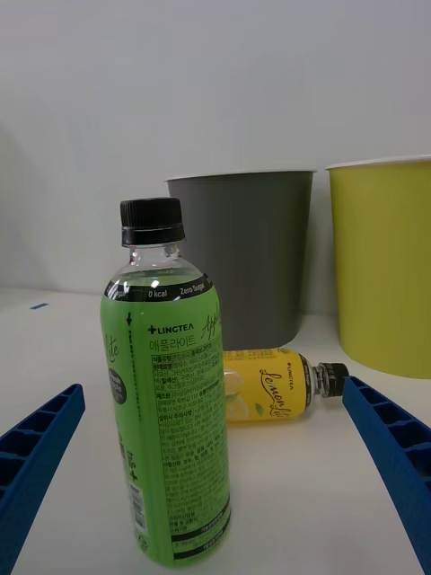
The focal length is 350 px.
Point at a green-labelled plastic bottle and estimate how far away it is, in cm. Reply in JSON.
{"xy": [167, 396], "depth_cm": 16.9}
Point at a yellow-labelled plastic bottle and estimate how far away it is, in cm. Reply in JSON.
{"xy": [269, 384], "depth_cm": 30.3}
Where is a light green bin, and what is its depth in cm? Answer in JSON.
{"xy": [382, 265], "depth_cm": 36.5}
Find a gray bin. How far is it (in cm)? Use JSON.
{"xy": [244, 256], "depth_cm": 42.5}
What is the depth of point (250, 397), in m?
0.303
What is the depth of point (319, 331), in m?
0.526
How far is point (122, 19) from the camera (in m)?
0.578
